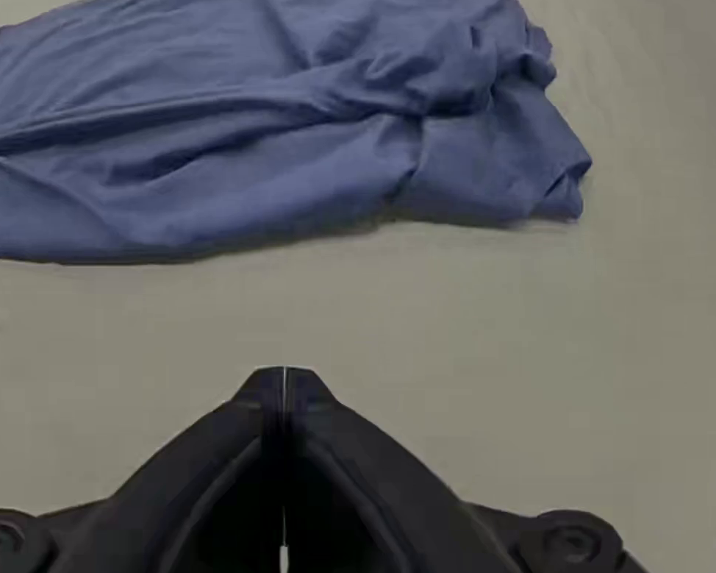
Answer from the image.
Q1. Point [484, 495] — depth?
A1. Maybe 18.6 cm.

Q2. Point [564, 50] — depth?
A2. Maybe 28.0 cm.

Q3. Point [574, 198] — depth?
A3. Maybe 22.8 cm.

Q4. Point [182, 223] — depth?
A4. Maybe 23.3 cm.

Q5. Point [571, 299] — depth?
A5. Maybe 21.6 cm.

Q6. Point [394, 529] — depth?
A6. Maybe 7.5 cm.

